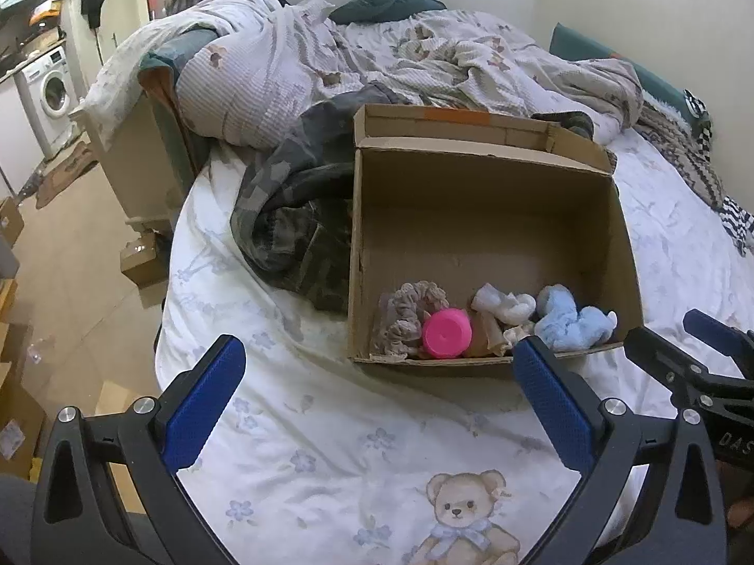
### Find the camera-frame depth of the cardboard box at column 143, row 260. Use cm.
roughly 78 centimeters

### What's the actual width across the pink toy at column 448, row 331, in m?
roughly 0.05 meters

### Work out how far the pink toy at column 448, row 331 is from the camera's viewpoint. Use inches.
roughly 11 inches

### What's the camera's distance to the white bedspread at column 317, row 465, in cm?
roughly 22 centimeters

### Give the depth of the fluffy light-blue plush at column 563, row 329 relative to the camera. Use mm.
roughly 254 millimeters

